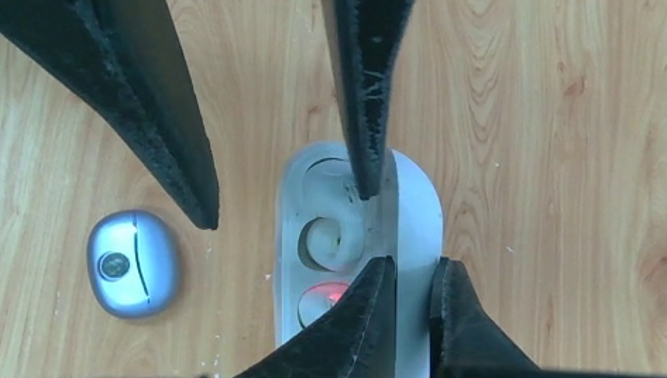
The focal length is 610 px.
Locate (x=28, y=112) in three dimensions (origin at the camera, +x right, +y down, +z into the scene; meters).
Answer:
(-0.180, -0.046, 0.397)

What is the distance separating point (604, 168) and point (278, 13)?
0.275 metres

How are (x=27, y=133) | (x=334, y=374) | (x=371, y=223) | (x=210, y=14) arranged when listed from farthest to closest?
(x=210, y=14), (x=27, y=133), (x=371, y=223), (x=334, y=374)

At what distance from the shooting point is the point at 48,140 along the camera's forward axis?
396 mm

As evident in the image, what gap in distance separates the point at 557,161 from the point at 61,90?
1.131ft

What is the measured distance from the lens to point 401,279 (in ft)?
0.422

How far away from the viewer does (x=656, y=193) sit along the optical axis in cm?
46.3

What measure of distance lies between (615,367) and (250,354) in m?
0.271

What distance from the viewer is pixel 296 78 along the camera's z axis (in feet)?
1.407

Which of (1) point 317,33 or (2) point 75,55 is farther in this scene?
(1) point 317,33

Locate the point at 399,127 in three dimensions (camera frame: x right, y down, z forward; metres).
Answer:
(0.049, -0.044, 0.435)

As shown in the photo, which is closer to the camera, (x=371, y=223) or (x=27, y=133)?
(x=371, y=223)

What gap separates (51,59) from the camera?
9.2cm

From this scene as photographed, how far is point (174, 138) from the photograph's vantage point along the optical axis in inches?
4.35

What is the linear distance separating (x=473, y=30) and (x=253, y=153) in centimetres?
19.3

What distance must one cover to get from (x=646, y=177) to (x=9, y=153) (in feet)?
1.482

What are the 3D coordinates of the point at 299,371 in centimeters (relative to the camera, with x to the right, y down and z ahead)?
(-0.4, 2.4, 8.1)

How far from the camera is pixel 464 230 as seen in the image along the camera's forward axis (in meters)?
0.430

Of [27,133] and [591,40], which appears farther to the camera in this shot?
[591,40]

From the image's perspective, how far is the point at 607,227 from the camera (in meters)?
0.450

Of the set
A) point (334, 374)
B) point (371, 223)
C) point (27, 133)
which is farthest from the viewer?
point (27, 133)

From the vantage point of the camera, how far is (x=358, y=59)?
99 millimetres

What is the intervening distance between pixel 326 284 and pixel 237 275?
259 mm
